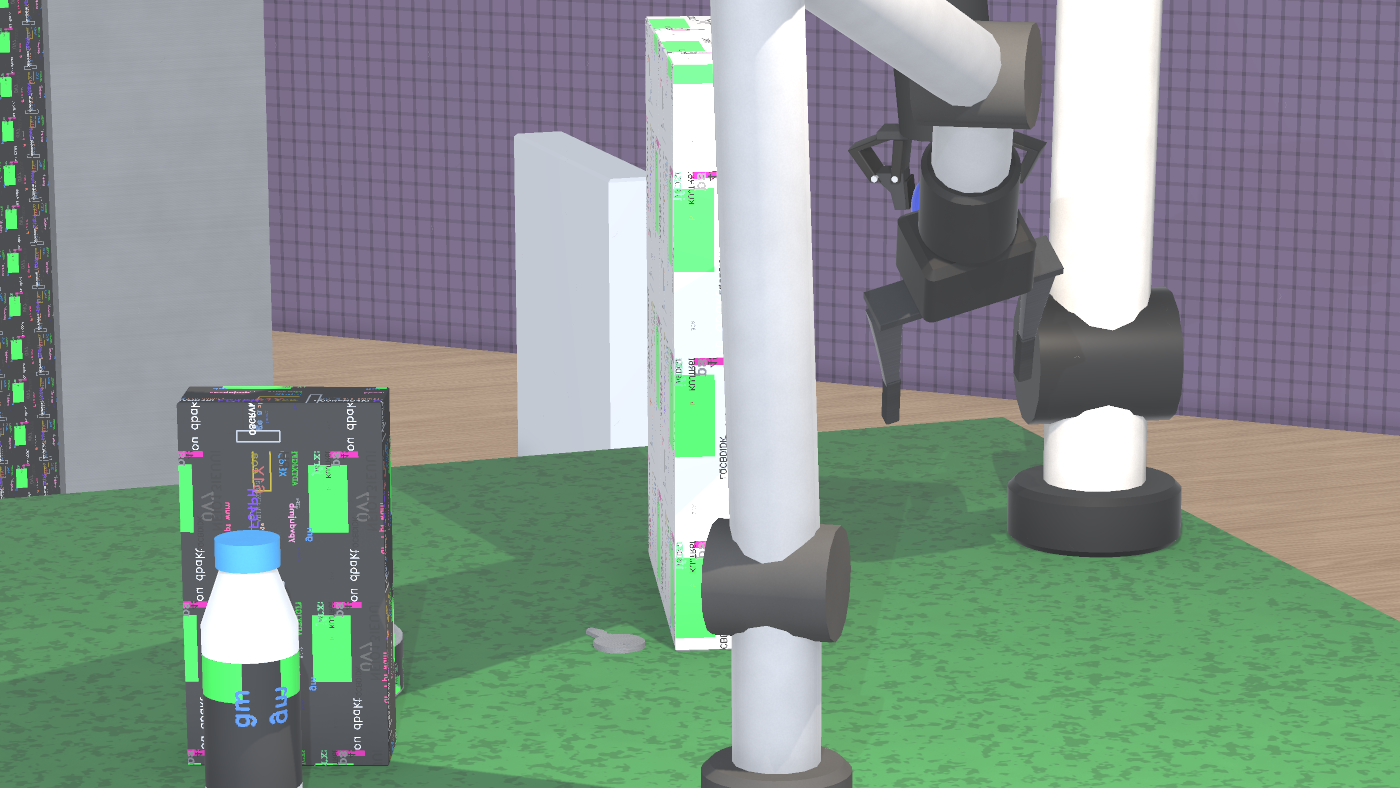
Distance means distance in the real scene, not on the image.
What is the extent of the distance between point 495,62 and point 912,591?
148.15 inches

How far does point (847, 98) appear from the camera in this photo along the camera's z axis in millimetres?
5732

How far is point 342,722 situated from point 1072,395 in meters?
0.56

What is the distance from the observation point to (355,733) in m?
1.95

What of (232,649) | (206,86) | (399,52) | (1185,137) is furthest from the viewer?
(399,52)

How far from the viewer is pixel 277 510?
192.9 centimetres

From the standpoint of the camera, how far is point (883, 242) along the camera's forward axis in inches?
226.46

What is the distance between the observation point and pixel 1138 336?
2329 millimetres

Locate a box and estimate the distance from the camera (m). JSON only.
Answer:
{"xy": [328, 547], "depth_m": 1.933}

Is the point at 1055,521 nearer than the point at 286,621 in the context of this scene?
No

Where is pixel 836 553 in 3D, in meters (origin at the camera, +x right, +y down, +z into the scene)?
(0.061, 0.072, 1.814)

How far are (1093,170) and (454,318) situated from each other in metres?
3.82

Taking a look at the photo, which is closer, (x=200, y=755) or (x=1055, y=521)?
(x=200, y=755)

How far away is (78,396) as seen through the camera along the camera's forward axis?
429.9 cm

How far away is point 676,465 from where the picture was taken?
213.0 cm

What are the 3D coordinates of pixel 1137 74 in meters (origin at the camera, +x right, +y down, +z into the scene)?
(0.248, -0.181, 2.290)

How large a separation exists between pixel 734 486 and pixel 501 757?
24.2cm

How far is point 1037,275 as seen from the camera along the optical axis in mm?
2147

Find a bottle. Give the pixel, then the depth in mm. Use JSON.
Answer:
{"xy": [250, 668], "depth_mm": 1848}
